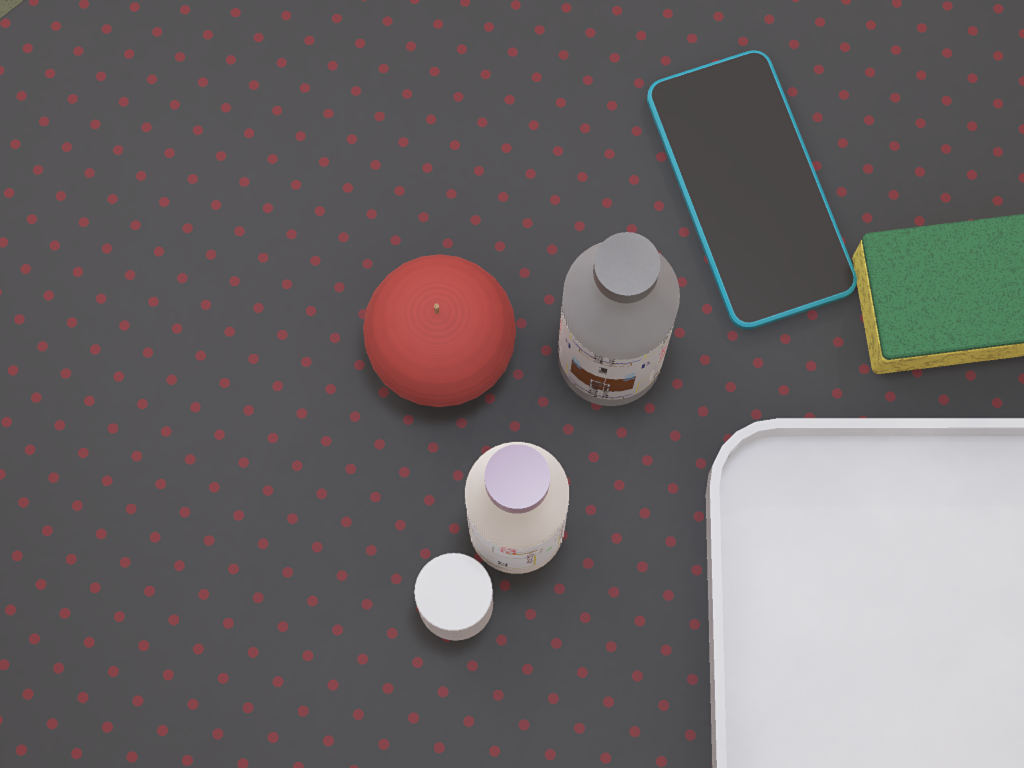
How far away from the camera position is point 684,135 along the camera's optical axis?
1085mm

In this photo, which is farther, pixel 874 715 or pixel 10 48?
pixel 10 48

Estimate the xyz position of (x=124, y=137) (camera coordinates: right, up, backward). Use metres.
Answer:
(-0.212, 0.135, -1.094)

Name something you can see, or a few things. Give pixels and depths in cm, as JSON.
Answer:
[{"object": "cylinder", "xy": [454, 596], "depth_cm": 99.0}, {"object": "phone", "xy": [751, 190], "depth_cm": 107.8}]

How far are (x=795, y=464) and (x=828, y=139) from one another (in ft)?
0.60

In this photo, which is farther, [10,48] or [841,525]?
[10,48]

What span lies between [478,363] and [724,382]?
0.14 m

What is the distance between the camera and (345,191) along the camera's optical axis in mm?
1086

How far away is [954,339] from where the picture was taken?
40.49 inches

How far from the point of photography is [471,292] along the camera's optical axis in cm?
100.2

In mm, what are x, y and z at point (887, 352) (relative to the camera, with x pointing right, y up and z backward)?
(193, 16, -1027)

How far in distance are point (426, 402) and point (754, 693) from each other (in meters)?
0.22

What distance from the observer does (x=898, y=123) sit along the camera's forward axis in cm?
109.6

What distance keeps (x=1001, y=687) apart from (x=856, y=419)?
0.15 m

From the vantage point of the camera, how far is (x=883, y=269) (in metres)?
1.04

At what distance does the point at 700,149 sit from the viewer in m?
1.08

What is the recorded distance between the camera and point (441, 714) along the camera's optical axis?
40.11 inches
